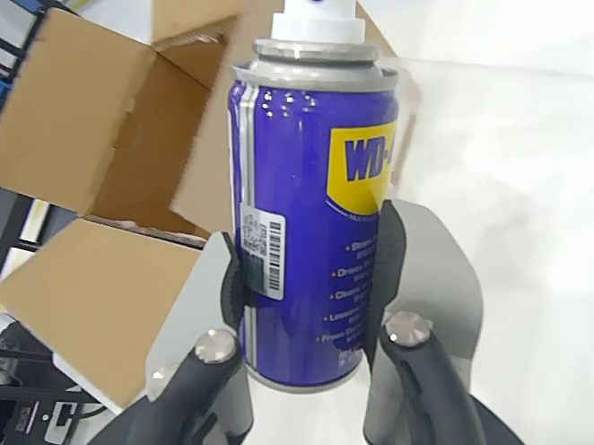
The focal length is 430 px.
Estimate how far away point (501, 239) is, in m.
0.371
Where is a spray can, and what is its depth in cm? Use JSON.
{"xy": [311, 105], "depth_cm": 9.3}
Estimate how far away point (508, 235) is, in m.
0.368
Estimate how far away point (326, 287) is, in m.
0.111
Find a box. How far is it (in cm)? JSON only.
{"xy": [111, 127], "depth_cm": 51.7}
